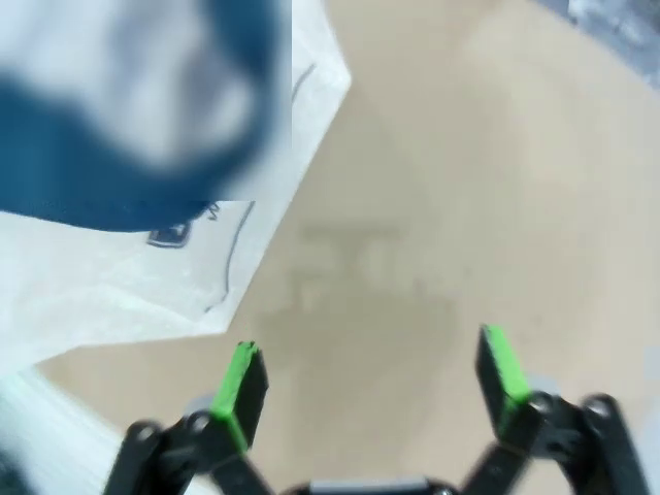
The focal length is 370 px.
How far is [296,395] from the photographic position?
0.300 meters

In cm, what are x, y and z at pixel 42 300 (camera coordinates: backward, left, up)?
(-30.4, 29.9, -4.7)

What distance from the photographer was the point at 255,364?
0.127 m

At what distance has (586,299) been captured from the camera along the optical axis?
0.971 feet

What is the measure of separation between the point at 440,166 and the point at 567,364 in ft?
0.731

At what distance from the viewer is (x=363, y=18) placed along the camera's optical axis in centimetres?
30.1

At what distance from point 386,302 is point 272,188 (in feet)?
0.430

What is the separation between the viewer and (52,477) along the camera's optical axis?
0.313 metres

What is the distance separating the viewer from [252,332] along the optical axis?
0.300 metres

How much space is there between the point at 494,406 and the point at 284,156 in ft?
0.826

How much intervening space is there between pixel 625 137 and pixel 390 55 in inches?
10.56

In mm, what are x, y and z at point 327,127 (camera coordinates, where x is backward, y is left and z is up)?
(-300, 3, 107)

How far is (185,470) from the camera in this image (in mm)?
87

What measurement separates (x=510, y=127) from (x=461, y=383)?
0.232 meters

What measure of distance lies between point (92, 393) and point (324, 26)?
0.421 meters

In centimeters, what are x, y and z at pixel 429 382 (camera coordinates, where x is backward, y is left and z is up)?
(-29.8, -8.4, -10.8)

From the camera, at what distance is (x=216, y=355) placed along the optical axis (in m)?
0.301

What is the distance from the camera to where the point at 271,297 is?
0.300 metres
